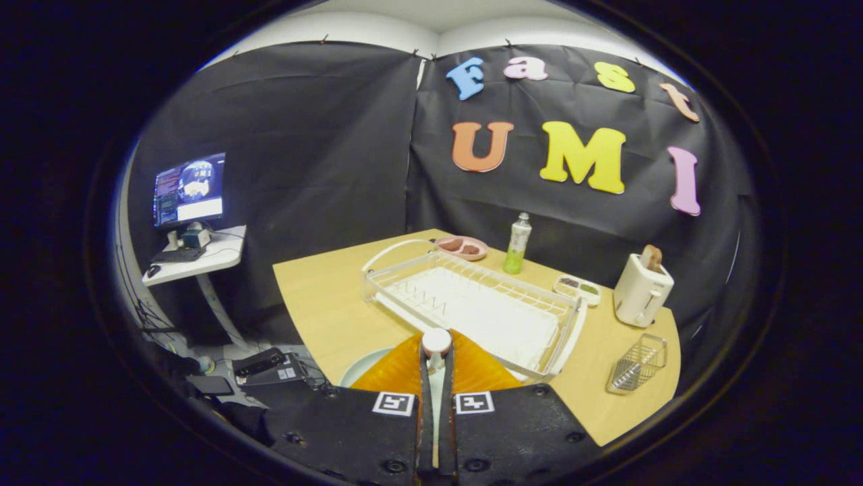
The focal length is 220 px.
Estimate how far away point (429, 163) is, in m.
1.004
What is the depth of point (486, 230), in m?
0.940
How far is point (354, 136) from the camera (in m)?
0.800
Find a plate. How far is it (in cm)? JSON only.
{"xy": [358, 368], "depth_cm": 25.6}
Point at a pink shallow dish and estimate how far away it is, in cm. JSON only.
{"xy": [468, 240], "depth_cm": 89.0}
